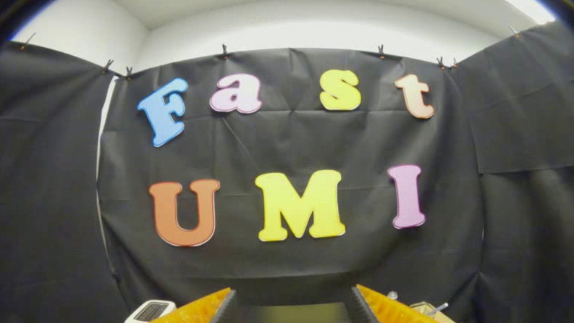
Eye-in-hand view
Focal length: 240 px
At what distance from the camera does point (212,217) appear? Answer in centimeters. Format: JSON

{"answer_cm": 90.1}

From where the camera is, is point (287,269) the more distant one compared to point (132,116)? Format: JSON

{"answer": false}

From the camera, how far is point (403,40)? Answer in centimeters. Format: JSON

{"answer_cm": 131.7}

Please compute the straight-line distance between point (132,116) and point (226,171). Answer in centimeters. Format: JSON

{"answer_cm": 69.0}

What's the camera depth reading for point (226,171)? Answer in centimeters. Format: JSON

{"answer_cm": 98.1}

